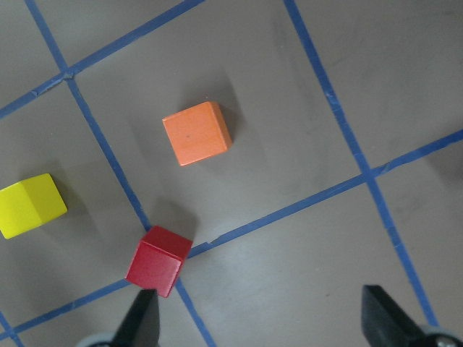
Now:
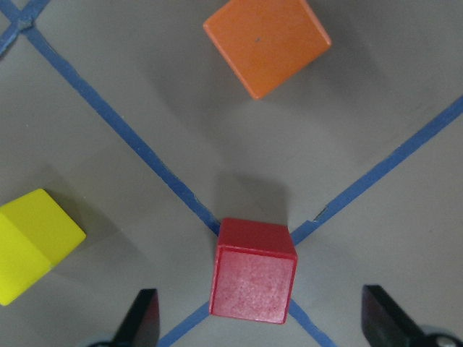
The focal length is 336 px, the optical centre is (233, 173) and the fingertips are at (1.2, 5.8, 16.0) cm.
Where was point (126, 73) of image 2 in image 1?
[120, 123]
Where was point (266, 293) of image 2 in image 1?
[161, 276]
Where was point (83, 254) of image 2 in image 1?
[62, 221]
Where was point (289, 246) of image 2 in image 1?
[183, 253]
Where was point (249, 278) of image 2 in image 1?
[153, 265]
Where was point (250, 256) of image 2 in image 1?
[157, 252]
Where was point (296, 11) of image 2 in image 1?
[211, 128]
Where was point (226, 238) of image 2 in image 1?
[148, 237]
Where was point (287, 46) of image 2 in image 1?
[202, 144]
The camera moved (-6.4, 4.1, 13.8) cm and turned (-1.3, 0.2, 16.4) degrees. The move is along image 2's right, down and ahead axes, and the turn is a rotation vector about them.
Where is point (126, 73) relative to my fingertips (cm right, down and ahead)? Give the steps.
In image 1: (120, 123)
Lens distortion: small
Corrected for the turn = (120, 123) rotated by (1.3, -0.2, -16.4) degrees = (108, 150)
Parallax in y = 150 − 73 = 77 px
Pixels from centre = 150 − 173 = -23 px
Depth = (focal length × move down − pixels from centre × move ahead) / parallax = (336 × 4.1 − (-23) × 13.8) / 77 = (1377.6 − (-317.4)) / 77 = 1695 / 77 = 22.0 cm
Right of the camera = (x − centre x) × depth / focal length = (126 − 233) × 22.0 / 336 = -7.0 cm
Down from the camera = (y − centre y) × depth / focal length = (73 − 173) × 22.0 / 336 = -6.5 cm
Offset = (right, down, depth) − fingertips = (-7.0, -6.5, 22.0) − (1.2, 5.8, 16.0) = (-8.2, -12.3, 6.0) cm
Is that point where the fingertips would close? no
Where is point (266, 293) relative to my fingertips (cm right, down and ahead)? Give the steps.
In image 1: (161, 276)
Lens distortion: small
Corrected for the turn = (161, 276) rotated by (1.3, -0.2, -16.4) degrees = (191, 284)
Parallax in x = 191 − 266 = -75 px
Pixels from centre = 191 − 233 = -42 px
Depth = (focal length × move right − pixels from centre × move ahead) / parallax = (336 × (-6.4) − (-42) × 13.8) / (-75) = (-2150.4 − (-579.6)) / (-75) = -1570.8 / (-75) = 20.9 cm
Right of the camera = (x − centre x) × depth / focal length = (266 − 233) × 20.9 / 336 = 2.1 cm
Down from the camera = (y − centre y) × depth / focal length = (293 − 173) × 20.9 / 336 = 7.5 cm
Offset = (right, down, depth) − fingertips = (2.1, 7.5, 20.9) − (1.2, 5.8, 16.0) = (0.9, 1.7, 4.9) cm
Is that point where the fingertips would close? no
